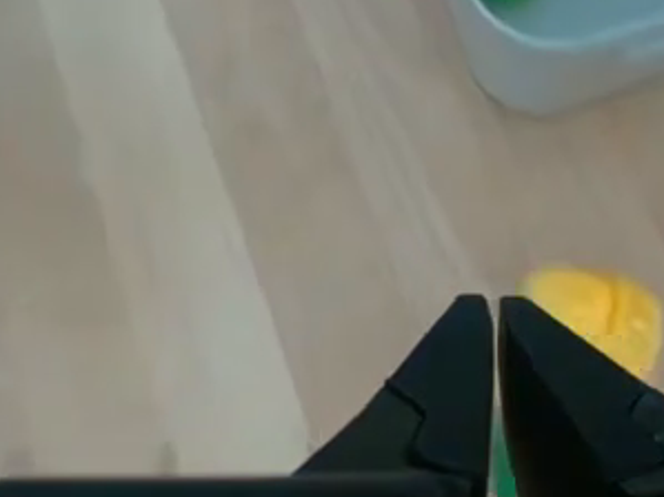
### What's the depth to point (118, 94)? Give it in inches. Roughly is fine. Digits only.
11

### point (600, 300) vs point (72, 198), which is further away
point (72, 198)

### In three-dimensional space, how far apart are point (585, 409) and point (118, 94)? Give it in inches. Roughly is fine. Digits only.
10

